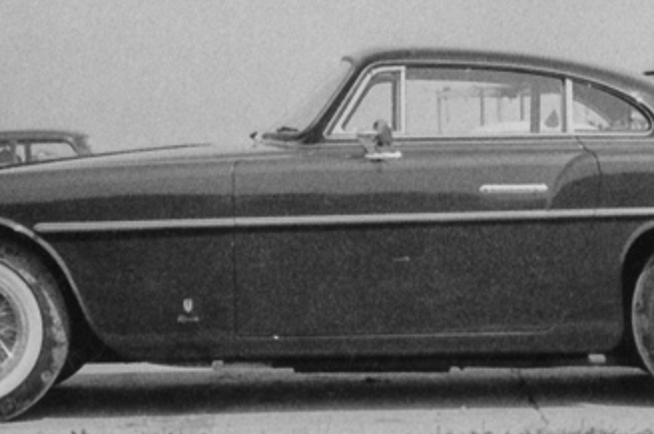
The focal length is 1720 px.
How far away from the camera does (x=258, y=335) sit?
18.9 ft

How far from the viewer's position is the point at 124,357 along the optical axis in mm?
5890

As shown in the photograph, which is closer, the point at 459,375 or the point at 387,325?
the point at 387,325

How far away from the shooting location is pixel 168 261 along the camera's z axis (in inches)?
227

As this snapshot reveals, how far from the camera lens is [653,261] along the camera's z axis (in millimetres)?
5752

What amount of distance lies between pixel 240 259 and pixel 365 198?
0.47 m

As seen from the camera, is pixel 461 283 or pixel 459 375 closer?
pixel 461 283

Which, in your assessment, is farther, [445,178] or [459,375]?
[459,375]

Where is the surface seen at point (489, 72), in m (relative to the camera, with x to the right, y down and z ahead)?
(0.57, -0.50, 5.97)

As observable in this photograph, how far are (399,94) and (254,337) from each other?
987 mm

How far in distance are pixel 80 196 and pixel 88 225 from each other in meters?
0.11

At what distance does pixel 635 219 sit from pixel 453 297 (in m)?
0.66

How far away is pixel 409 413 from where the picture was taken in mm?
5796

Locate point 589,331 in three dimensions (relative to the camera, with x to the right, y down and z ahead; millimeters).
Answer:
(882, 386, 5740)

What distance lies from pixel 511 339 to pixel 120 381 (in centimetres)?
191

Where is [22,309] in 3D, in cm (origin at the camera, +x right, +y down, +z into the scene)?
(-101, 31, 583)

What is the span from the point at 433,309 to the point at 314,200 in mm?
540

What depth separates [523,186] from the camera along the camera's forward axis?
573cm

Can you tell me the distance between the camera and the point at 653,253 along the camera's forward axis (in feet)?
19.0

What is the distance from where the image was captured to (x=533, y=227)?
5.72m

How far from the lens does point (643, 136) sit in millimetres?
5909
